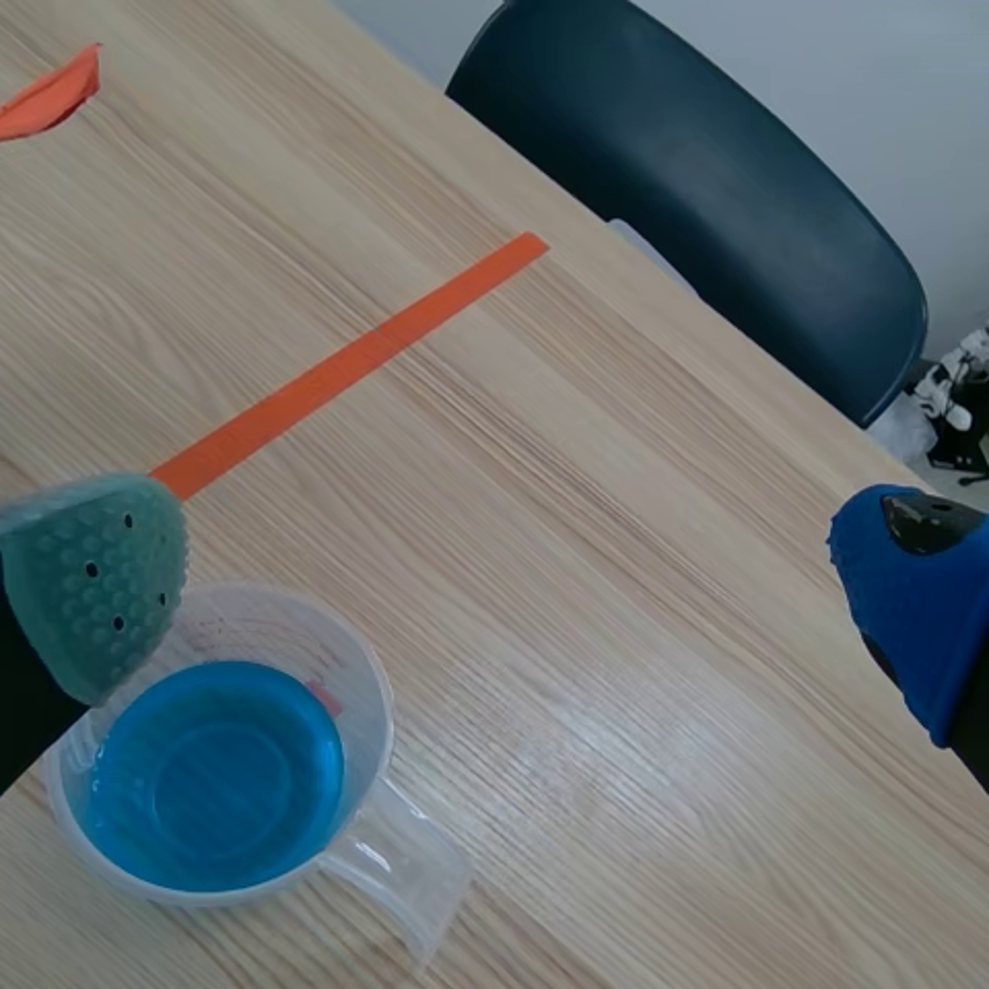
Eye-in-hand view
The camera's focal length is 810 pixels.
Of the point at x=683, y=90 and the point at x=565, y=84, the point at x=683, y=90 is higher.
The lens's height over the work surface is 34.1 centimetres.
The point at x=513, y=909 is 0.0 centimetres above the work surface.
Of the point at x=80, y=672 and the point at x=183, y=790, the point at x=80, y=672 is higher.
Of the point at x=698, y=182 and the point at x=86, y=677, the point at x=698, y=182 is lower.
